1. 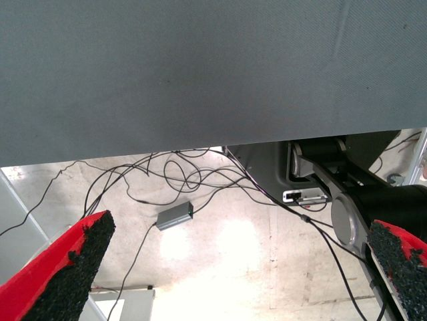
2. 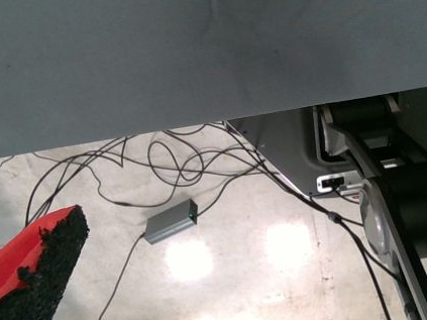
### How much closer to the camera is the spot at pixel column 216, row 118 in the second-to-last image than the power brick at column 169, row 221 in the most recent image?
135.3 cm

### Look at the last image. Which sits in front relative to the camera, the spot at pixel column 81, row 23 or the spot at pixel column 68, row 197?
the spot at pixel column 81, row 23

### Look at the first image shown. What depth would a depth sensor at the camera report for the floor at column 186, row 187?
roughly 146.4 cm

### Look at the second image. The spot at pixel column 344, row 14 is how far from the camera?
roughly 21.2 cm

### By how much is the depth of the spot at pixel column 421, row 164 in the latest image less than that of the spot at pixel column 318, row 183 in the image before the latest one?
21.4 cm

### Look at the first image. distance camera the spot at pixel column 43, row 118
roughly 21.3 cm

